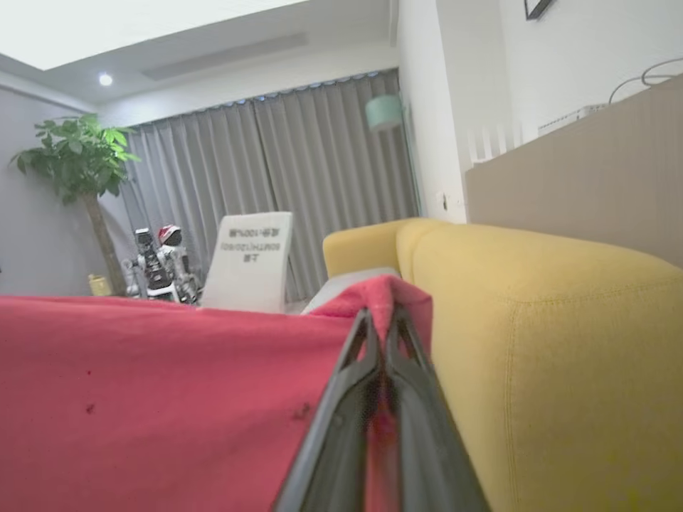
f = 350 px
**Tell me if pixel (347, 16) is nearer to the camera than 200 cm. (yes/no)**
No

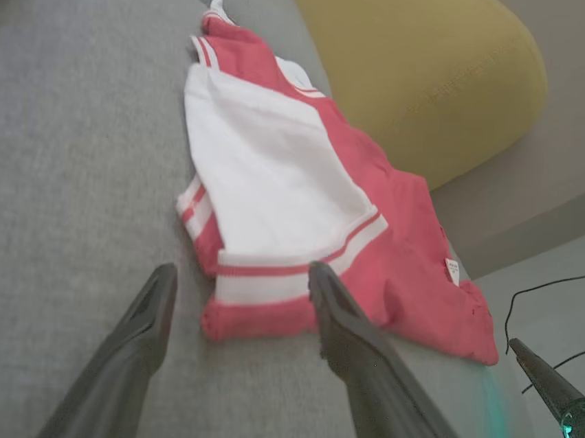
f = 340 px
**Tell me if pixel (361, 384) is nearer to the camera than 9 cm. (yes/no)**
Yes

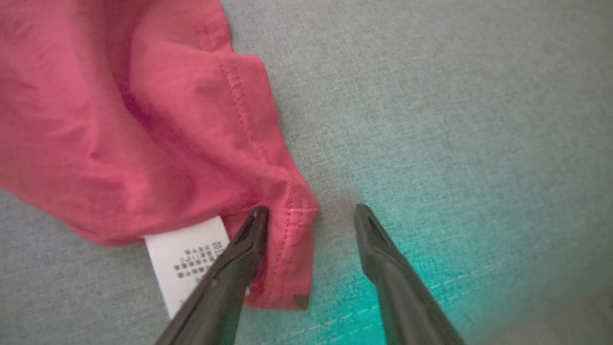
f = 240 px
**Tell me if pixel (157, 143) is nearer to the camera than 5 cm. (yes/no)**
No

